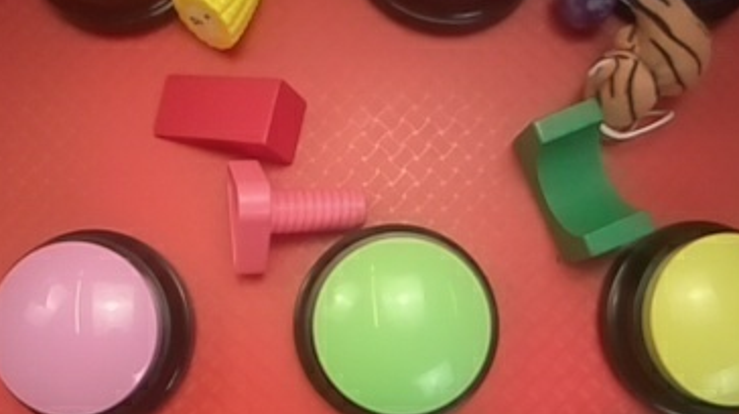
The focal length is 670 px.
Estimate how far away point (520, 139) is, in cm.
29.3
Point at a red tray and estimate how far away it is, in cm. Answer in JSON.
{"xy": [35, 149], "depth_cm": 30.8}
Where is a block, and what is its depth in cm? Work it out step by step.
Location: (238, 114)
Opposite edges: (161, 96), (299, 126)
Apparent size = √((299 − 161)² + (126 − 96)²) = 141 px
Real size ≈ 6.6 cm
Distance = focal length × real size / apparent size = 670 × 6.6 / 141 = 31.4 cm
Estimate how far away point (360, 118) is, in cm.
30.7
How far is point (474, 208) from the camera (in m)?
0.30
